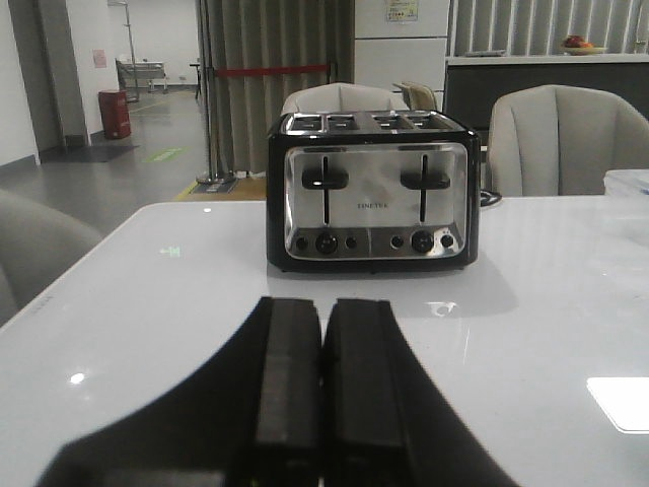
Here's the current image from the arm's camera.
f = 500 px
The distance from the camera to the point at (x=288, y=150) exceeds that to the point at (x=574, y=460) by 9 inches.
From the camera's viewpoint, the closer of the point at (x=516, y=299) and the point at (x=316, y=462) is the point at (x=316, y=462).
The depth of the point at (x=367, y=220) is 23 inches.
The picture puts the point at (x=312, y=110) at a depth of 61 inches.
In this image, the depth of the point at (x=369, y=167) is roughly 22 inches.
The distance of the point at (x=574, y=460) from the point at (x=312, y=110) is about 52 inches.
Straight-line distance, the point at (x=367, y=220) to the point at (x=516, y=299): 7 inches.
